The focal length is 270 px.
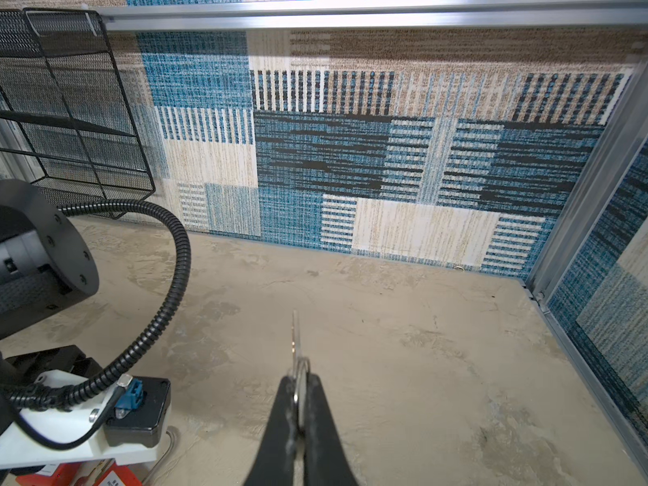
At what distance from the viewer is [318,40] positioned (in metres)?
0.43

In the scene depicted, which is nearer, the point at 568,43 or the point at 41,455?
the point at 41,455

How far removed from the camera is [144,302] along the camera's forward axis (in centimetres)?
42.8

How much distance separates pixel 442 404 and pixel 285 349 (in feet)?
0.66

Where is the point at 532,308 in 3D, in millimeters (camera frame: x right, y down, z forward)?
(339, 100, 484)

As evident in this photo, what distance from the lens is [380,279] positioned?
1.686 feet

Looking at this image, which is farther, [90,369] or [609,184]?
[609,184]

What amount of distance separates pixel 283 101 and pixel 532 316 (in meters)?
0.53

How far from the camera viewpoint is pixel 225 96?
1.628 feet

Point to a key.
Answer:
[295,332]

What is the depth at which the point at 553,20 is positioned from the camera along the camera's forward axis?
34.4 cm

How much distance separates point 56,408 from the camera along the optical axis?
0.474 ft

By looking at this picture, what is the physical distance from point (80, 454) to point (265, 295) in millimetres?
313

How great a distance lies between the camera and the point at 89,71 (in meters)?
0.50

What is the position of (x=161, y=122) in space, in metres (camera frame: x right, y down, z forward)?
(-0.339, -0.235, 0.537)

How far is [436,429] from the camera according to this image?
316mm

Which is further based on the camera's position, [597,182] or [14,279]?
[597,182]

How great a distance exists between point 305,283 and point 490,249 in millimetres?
363
